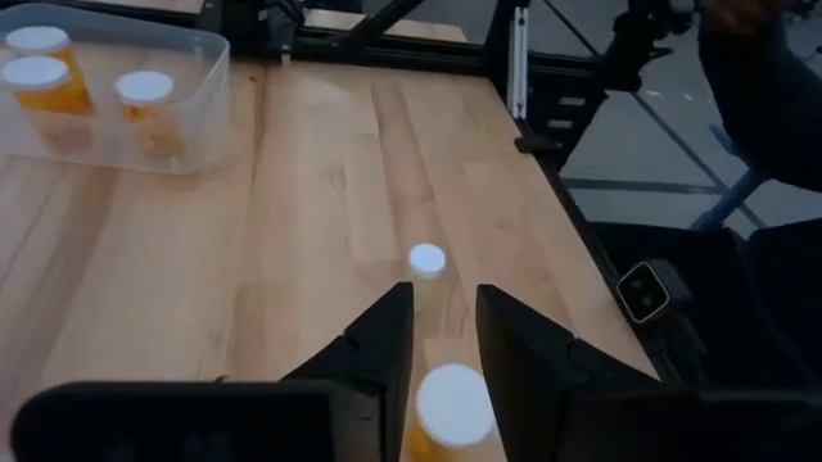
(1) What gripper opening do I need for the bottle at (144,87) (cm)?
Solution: 4.0 cm wide.
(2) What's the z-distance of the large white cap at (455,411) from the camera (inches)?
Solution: 9.3 in, roughly.
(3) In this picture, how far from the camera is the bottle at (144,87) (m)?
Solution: About 0.366 m.
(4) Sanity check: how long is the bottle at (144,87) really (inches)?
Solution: Somewhere around 3.1 in.
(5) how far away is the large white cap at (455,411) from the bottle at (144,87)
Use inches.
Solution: About 14.7 in apart.
